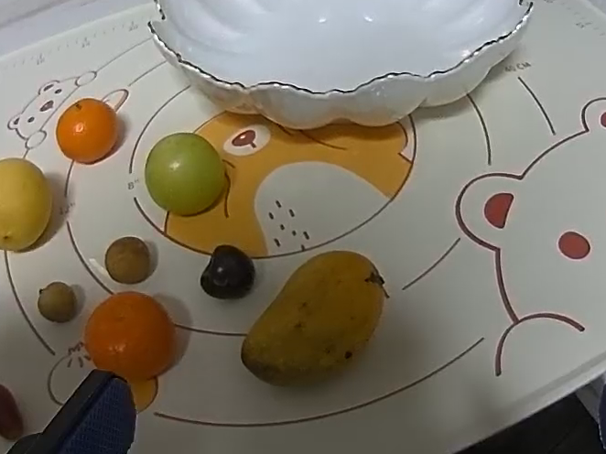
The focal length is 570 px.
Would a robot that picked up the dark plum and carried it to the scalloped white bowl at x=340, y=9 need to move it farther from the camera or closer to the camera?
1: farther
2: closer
1

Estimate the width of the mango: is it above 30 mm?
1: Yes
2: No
1

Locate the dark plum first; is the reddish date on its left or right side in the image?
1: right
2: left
2

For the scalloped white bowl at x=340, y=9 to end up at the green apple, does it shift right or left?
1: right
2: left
2

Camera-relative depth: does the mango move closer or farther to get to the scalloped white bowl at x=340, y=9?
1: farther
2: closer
1

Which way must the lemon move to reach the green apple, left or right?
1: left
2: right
2

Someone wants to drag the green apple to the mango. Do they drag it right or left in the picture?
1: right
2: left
1

